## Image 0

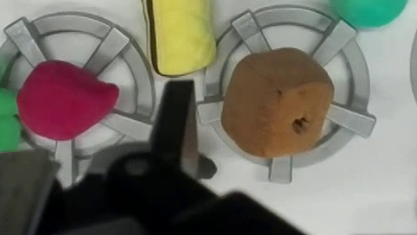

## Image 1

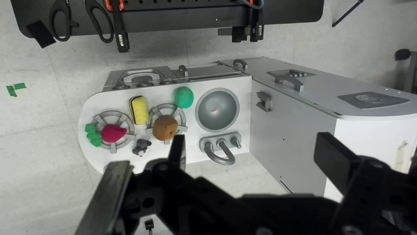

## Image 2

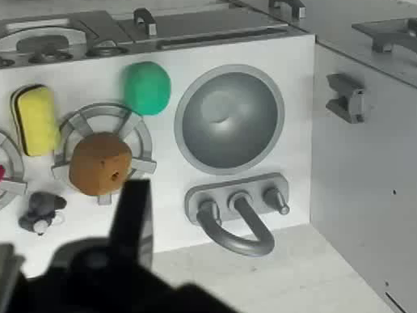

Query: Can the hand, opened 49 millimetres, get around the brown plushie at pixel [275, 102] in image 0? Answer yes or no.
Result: no
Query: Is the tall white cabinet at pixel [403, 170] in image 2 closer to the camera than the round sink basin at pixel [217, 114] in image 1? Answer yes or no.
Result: yes
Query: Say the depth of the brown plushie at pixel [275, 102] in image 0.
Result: around 460 millimetres
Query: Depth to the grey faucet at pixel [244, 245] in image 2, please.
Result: around 801 millimetres
